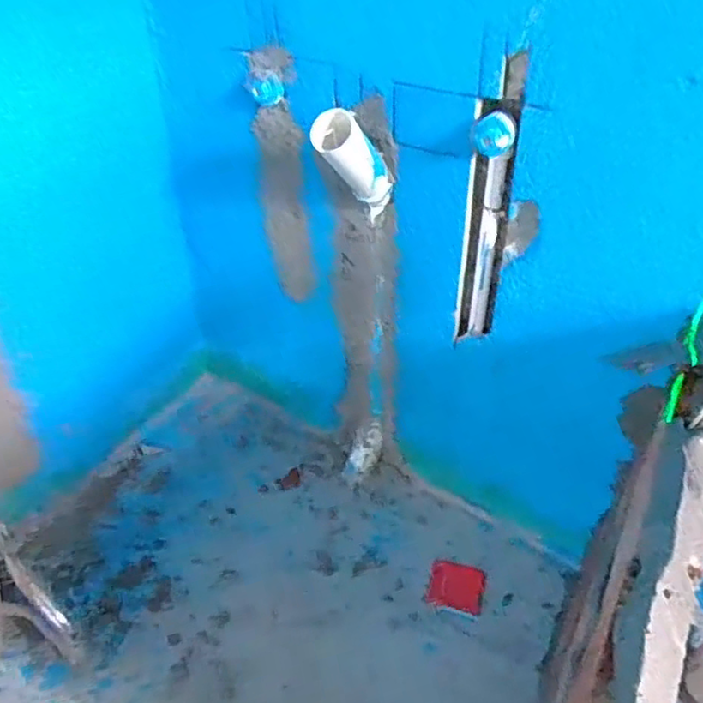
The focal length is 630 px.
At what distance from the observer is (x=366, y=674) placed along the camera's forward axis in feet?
2.702

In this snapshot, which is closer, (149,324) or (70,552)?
(70,552)

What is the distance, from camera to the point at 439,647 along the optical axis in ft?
2.793

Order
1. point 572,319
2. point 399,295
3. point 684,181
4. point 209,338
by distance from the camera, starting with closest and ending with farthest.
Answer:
point 684,181, point 572,319, point 399,295, point 209,338

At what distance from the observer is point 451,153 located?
70.7 cm

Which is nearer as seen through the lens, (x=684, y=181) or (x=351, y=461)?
(x=684, y=181)

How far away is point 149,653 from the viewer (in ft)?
2.761

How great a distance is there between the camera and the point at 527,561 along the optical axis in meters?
0.942

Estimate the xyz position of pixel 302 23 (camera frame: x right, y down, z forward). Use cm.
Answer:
(-5.6, -37.4, 72.2)

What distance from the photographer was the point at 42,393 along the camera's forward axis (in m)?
0.934

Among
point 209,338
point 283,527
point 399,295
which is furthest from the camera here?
point 209,338

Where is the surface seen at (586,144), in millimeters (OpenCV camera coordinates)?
(236, -208, 635)

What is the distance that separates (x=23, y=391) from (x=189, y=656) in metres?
0.435

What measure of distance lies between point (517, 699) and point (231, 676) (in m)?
0.372

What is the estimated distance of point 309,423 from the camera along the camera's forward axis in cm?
114.7

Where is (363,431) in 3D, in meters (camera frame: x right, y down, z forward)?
(0.019, 0.134, 1.059)

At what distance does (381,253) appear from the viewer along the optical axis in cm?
85.3

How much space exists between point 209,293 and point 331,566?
1.626ft

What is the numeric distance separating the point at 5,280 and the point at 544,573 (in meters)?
0.850

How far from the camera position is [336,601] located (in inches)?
34.95

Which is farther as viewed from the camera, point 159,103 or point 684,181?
point 159,103

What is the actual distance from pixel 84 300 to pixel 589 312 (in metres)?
0.713

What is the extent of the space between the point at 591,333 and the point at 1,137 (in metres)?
0.746
